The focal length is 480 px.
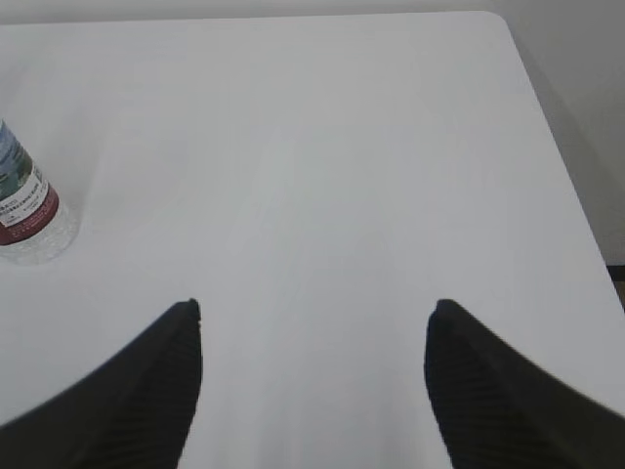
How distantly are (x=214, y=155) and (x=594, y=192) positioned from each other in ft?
2.282

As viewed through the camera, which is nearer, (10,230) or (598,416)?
(598,416)

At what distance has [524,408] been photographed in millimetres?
74

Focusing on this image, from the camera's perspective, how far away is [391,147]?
0.461 metres

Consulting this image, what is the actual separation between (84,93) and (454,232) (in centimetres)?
41.7

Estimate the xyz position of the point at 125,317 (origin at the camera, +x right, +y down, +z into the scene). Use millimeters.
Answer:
(-143, 76, 363)

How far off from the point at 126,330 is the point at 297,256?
0.139 metres

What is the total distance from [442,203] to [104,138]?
33.5cm

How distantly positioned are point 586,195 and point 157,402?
0.918 metres

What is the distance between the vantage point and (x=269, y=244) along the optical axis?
1.306ft

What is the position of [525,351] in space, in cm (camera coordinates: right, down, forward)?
(14.8, 9.4, 33.8)

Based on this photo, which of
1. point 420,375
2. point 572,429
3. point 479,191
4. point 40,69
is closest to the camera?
point 572,429

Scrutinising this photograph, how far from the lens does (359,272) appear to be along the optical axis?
0.380 metres

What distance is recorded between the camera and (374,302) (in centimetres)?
36.4

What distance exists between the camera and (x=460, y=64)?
0.533 m

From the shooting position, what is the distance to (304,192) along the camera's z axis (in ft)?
1.414

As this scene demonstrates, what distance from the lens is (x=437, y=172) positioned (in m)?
0.439

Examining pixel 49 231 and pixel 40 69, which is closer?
pixel 49 231

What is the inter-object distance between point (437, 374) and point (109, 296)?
0.326m

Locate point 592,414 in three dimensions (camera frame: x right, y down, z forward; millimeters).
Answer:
(41, 29, 71)

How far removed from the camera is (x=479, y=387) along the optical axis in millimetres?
88

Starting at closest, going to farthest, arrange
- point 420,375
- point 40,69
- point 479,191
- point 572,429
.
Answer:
point 572,429 < point 420,375 < point 479,191 < point 40,69
